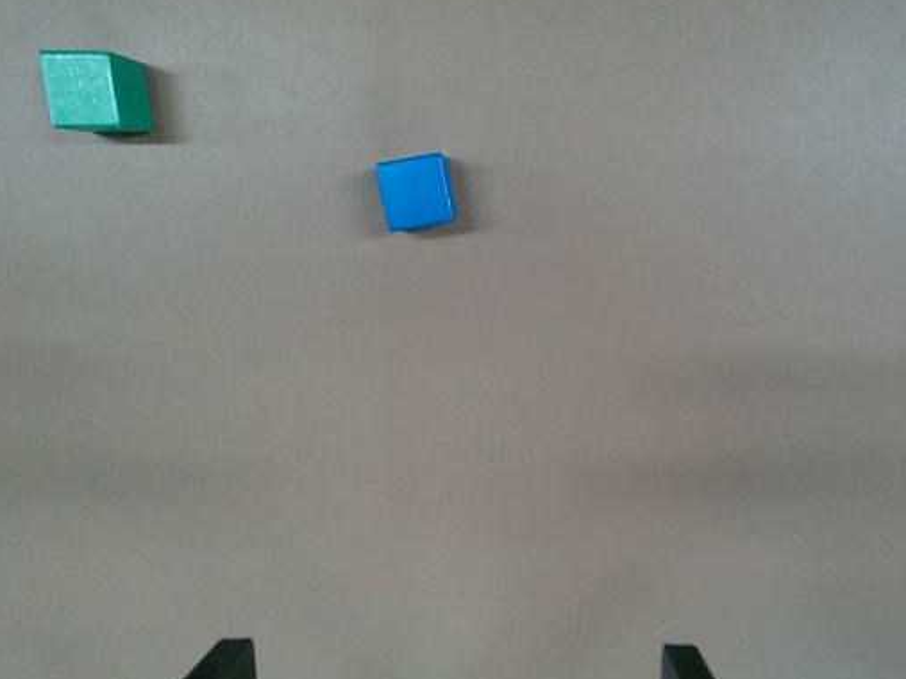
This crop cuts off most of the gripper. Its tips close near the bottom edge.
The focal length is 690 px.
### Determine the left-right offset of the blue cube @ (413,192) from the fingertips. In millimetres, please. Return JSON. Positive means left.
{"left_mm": 58}

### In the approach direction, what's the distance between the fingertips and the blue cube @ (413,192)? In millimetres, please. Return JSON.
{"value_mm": 366}

